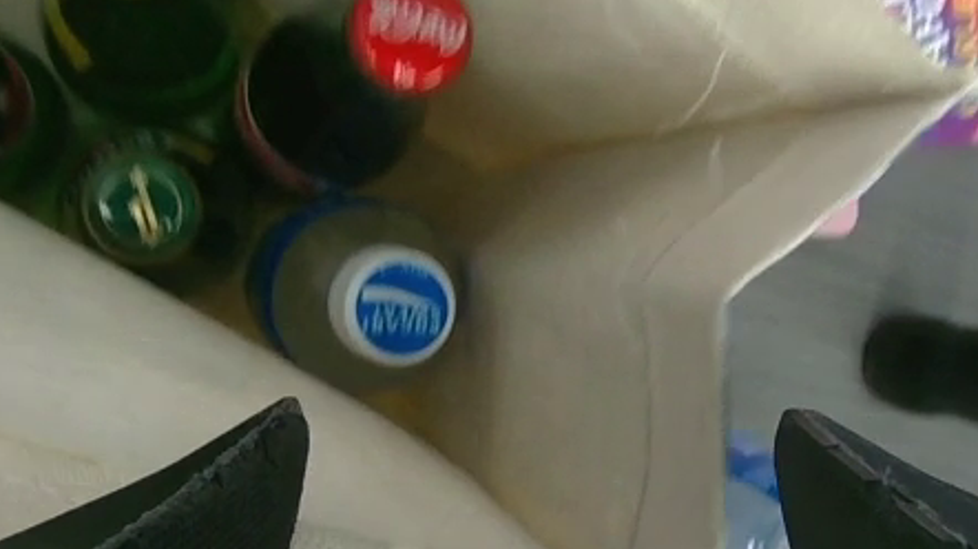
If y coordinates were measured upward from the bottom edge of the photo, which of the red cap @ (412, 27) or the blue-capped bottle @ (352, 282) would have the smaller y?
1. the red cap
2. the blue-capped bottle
2
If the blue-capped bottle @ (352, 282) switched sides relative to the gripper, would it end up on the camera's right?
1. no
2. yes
2
